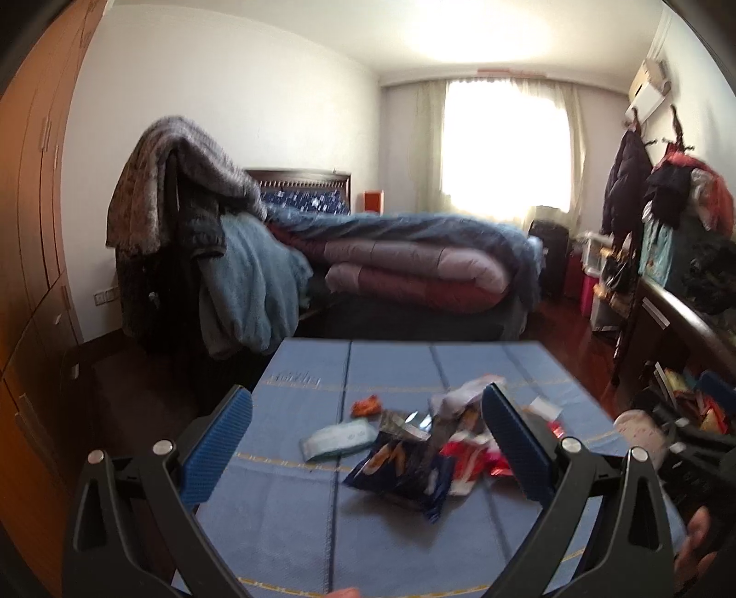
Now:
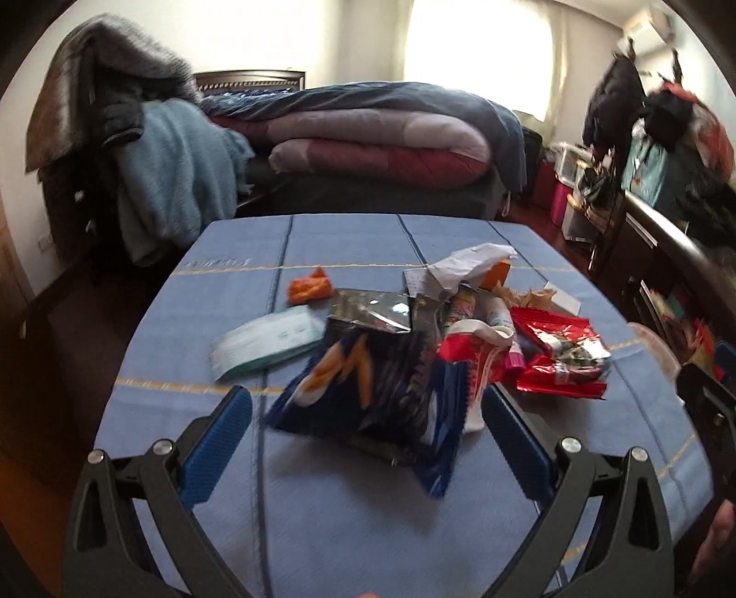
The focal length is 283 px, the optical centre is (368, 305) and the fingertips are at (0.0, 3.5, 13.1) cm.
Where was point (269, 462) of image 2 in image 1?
[340, 506]
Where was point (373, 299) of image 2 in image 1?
[408, 417]
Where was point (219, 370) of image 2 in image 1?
[308, 454]
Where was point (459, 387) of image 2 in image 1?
[450, 468]
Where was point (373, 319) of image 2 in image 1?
[406, 433]
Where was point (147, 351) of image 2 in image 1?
[250, 436]
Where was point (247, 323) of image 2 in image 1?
[326, 427]
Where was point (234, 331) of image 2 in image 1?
[319, 432]
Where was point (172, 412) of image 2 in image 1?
[273, 476]
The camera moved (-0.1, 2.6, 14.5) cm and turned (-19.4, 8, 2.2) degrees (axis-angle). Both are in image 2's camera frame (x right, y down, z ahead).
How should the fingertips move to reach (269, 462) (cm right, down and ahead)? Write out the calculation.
Same point in image 1: (340, 506)
Lens distortion: too large to triangulate
Estimated depth ≈ 14.4 cm
Right of the camera ≈ -6.0 cm
Down from the camera ≈ 9.5 cm
Offset = (right, down, depth) - fingertips = (-6.0, 9.5, 14.4) - (0.0, 3.5, 13.1) = (-6.0, 6.0, 1.3) cm
Is that point where the fingertips would close? no
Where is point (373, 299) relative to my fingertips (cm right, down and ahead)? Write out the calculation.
Same point in image 1: (408, 417)
Lens distortion: too large to triangulate
Estimated depth ≈ 23.2 cm
Right of the camera = (x - centre x) * depth / focal length = (373 - 368) * 23.2 / 283 = 0.4 cm
Down from the camera = (y - centre y) * depth / focal length = (299 - 305) * 23.2 / 283 = -0.5 cm
Offset = (right, down, depth) - fingertips = (0.4, -0.5, 23.2) - (0.0, 3.5, 13.1) = (0.4, -4.0, 10.1) cm
Is that point where the fingertips would close? no
